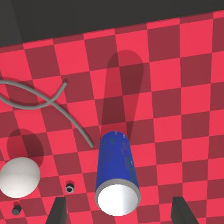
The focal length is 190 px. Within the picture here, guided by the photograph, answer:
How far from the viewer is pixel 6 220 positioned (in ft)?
1.303

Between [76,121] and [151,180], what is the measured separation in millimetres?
186

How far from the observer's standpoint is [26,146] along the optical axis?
340 millimetres

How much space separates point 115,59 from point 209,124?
19.6cm

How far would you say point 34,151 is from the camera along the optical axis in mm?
343

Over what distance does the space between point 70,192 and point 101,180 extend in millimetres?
179

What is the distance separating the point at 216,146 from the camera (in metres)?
0.346

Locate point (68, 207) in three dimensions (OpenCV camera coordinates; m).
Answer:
(-0.091, 0.199, 0.388)

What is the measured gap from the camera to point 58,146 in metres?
0.340

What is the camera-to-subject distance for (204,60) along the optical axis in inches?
11.67

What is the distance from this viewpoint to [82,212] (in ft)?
1.286

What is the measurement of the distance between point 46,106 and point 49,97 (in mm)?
18

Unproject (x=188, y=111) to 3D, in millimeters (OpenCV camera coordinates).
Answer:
(128, -1, 323)

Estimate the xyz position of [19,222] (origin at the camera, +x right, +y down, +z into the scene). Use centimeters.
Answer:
(-20.0, 23.9, 40.0)

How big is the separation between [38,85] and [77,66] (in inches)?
2.84

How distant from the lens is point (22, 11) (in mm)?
872

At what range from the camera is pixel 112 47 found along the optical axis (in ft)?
0.942
